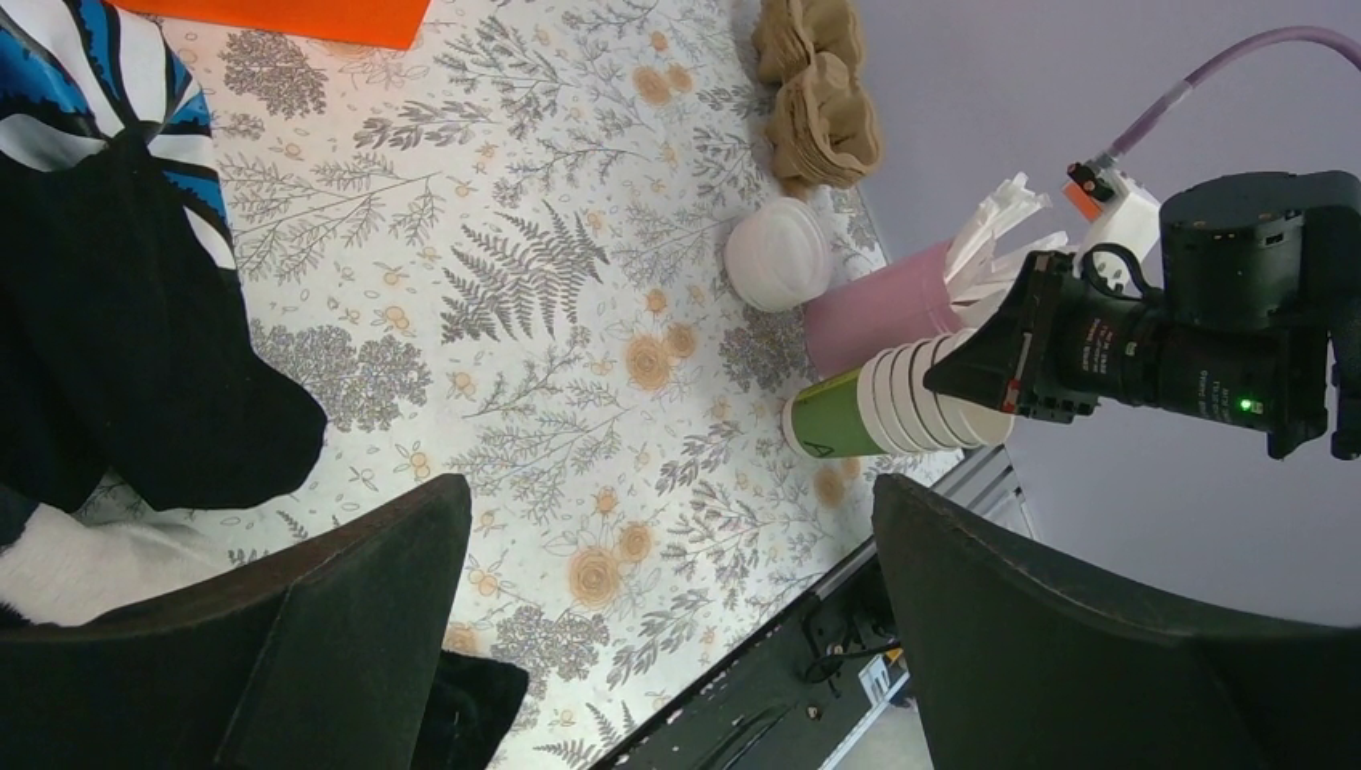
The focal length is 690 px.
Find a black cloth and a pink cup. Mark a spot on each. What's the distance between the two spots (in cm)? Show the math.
Black cloth: pixel (143, 393), depth ≈ 29.0 cm
Pink cup: pixel (886, 312), depth ≈ 59.9 cm
Gap across the image ≈ 41.2 cm
Depth gap = 59.9 - 29.0 = 30.9 cm
Total distance = √(gap across the image² + depth gap²) = √(41.2² + 30.9²) = 51.5 cm
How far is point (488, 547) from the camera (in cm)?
44.7
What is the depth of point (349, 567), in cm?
9.4
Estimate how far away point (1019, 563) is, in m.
0.092
